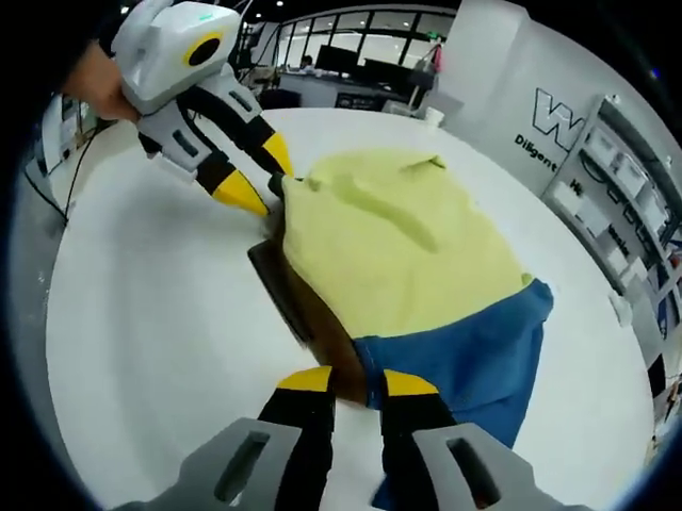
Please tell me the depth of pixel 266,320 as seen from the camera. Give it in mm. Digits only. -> 134
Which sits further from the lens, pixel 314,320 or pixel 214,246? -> pixel 214,246
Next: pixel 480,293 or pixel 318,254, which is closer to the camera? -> pixel 318,254
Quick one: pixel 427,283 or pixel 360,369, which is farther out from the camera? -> pixel 427,283
